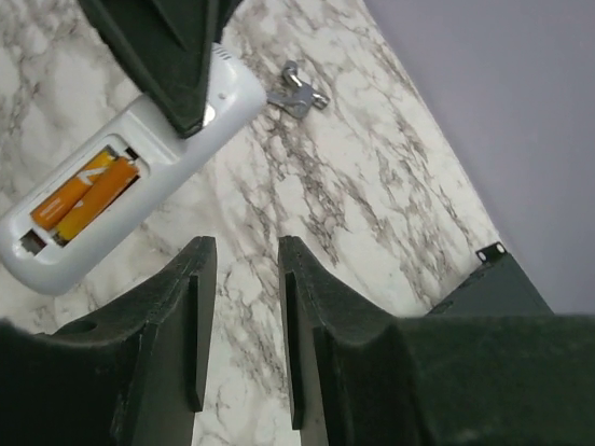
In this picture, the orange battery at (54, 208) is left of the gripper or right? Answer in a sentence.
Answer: From the hand's current position, the orange battery at (54, 208) is to the left.
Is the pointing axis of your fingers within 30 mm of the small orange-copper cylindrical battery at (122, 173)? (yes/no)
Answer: no
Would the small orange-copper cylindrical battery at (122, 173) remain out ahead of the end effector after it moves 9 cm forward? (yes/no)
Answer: no
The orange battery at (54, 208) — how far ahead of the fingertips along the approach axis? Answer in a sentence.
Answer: Moving straight along its axis, the tool tip reaches the level of the orange battery at (54, 208) after 3.0 cm.
